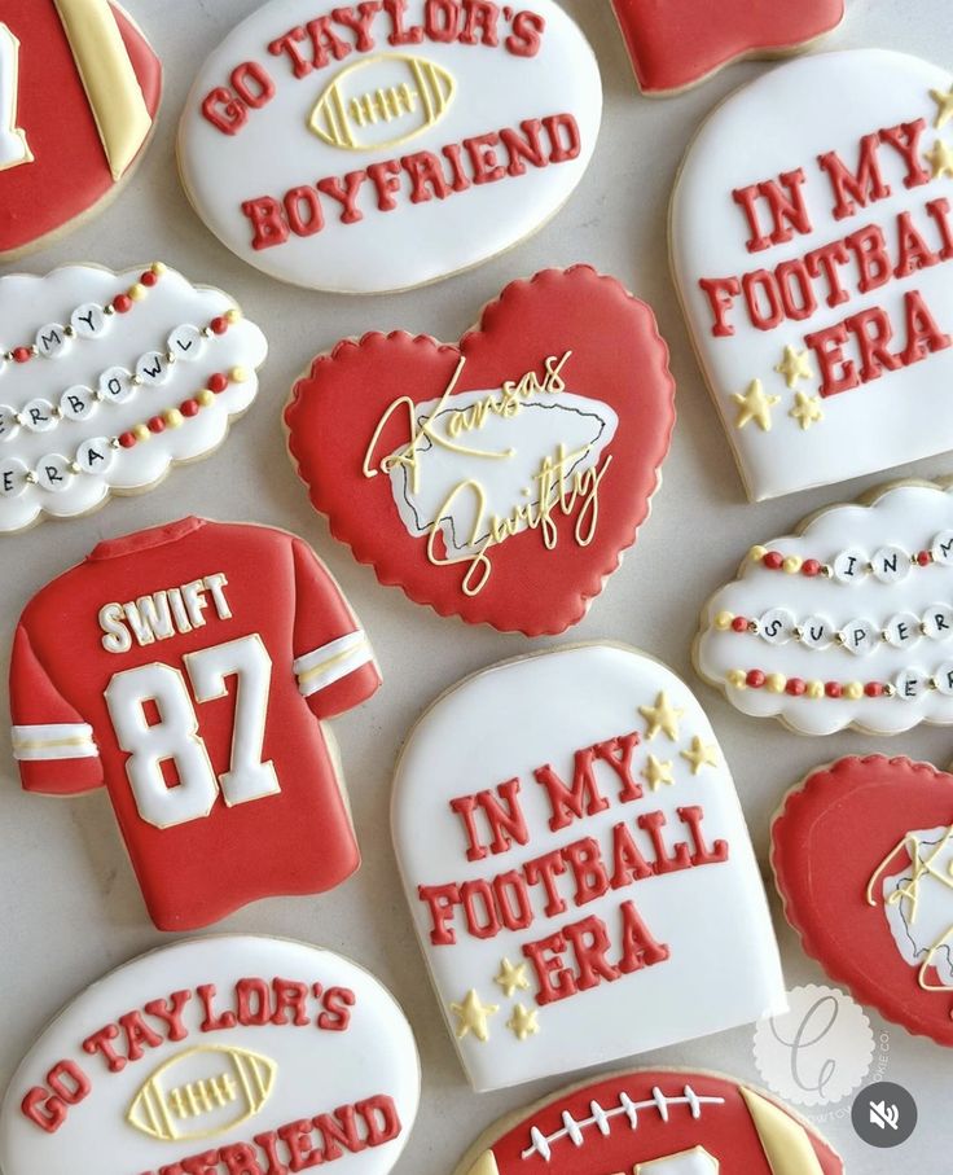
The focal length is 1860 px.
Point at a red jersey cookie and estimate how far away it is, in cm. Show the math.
Position in the image: (197, 709)
Opposite edges: (131, 538), (267, 895)
Apparent size = sqrt((267 - 131)^2 + (895 - 538)^2) = 382 px
True size: about 8.7 cm
Distance from the camera = focal length * true size / apparent size = 1860 * 8.7 / 382 = 42.4 cm
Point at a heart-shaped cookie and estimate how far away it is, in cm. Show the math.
Position in the image: (495, 448)
Opposite edges: (328, 514), (670, 382)
Apparent size = sqrt((670 - 328)^2 + (514 - 382)^2) = 367 px
True size: about 8.4 cm
Distance from the camera = focal length * true size / apparent size = 1860 * 8.4 / 367 = 42.6 cm
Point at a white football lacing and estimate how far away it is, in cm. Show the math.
Position in the image: (616, 1112)
Opposite edges: (523, 1153), (723, 1099)
Apparent size = sqrt((723 - 523)^2 + (1153 - 1099)^2) = 207 px
True size: about 4.8 cm
Distance from the camera = focal length * true size / apparent size = 1860 * 4.8 / 207 = 43.1 cm
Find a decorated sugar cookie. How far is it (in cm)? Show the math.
Position in the image: (579, 867)
Opposite edges: (525, 661), (629, 1053)
Apparent size = sqrt((629 - 525)^2 + (1053 - 661)^2) = 406 px
True size: about 9.4 cm
Distance from the camera = focal length * true size / apparent size = 1860 * 9.4 / 406 = 43.1 cm
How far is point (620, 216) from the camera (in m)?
0.437
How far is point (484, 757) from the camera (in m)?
0.429
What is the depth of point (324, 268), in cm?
42.1
